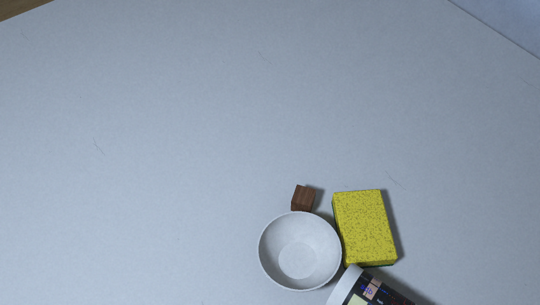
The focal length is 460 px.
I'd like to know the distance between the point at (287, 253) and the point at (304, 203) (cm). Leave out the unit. 6.5
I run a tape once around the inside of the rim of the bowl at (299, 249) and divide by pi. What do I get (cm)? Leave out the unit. 9.4
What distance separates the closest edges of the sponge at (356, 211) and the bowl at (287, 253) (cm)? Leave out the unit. 0.8
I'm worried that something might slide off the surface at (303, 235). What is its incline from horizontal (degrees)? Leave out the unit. 43
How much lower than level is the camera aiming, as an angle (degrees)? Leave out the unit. 56
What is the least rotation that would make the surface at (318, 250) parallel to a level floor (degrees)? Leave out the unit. 40
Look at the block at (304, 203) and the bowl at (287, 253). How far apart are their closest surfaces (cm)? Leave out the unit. 1.7
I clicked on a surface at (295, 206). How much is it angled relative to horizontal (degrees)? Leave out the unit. 89
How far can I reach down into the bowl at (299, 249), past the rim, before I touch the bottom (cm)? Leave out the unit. 3.4
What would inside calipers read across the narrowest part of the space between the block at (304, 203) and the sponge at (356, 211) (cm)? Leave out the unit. 2.2
